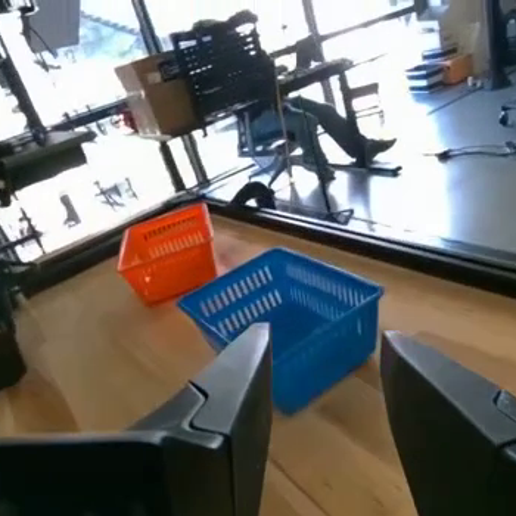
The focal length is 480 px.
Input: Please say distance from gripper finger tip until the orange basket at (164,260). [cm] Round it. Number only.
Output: 45
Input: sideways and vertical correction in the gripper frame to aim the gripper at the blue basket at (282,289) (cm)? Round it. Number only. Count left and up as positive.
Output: +2, -12
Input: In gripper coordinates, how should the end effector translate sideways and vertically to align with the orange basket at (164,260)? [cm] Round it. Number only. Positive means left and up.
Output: +15, -12
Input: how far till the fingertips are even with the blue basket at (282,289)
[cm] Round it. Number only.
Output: 32
